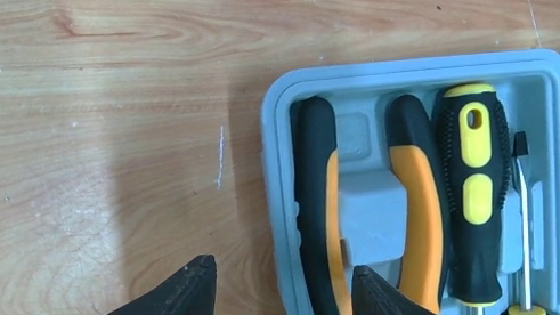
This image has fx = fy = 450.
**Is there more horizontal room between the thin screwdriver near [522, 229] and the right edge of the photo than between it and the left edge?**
No.

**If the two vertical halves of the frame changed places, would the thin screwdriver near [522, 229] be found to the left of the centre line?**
Yes.

